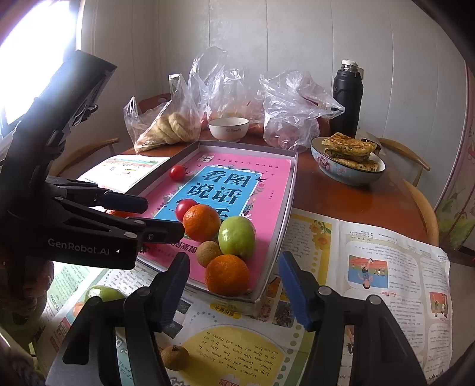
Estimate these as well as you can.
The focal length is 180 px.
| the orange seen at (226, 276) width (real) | 3.5 cm. |
